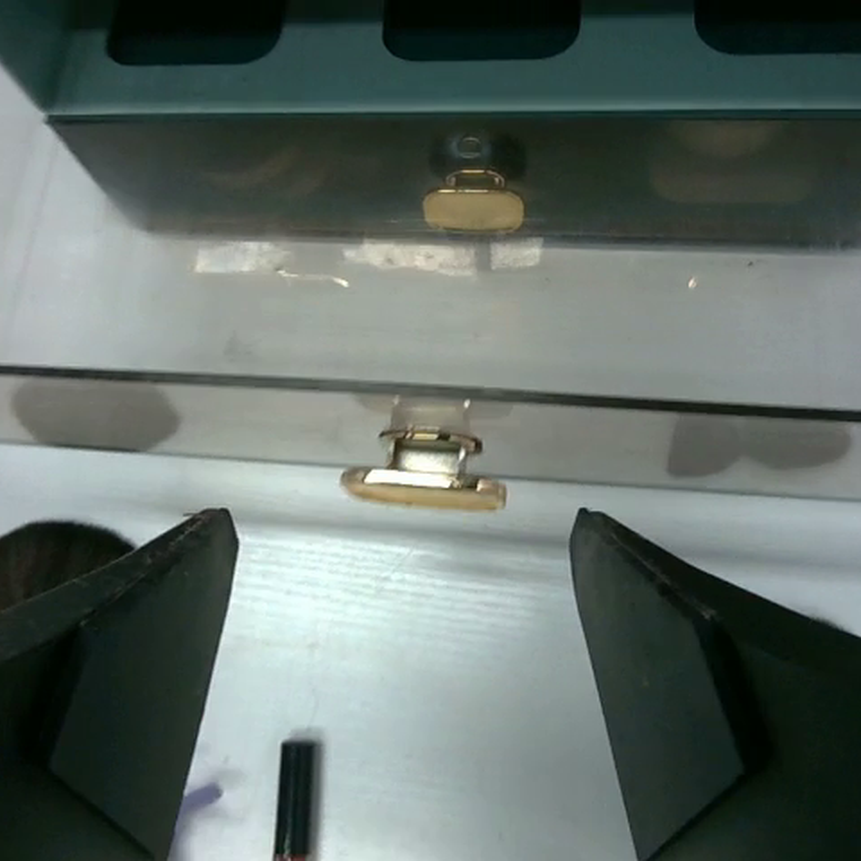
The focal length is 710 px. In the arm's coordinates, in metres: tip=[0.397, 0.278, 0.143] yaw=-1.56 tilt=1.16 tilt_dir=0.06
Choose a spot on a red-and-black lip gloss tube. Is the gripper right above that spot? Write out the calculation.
Red-and-black lip gloss tube: at (300, 752)
Spot straight below the gripper: (447, 584)
Gap right in the image ~ -0.056 m
Gap up in the image ~ -0.061 m
Image right, in the arm's axes = (cos(yaw), sin(yaw)) = (cos(-1.56), sin(-1.56)) = (0.011, -1.000)
Image up, in the arm's axes = (-sin(yaw), cos(yaw)) = (1.000, 0.011)
Move = gap right * image right + gap up * image up = -0.056 * (0.011, -1.000) + (-0.061) * (1.000, 0.011) = (-0.062, 0.055) m
New position = tip + move = (0.397, 0.278) + (-0.062, 0.055) = (0.335, 0.333) m
Length of the move = sqrt((-0.062)**2 + 0.055**2) = 0.083 m
Lined up (within 0.02 m)? 0.083 >= 0.02, so no
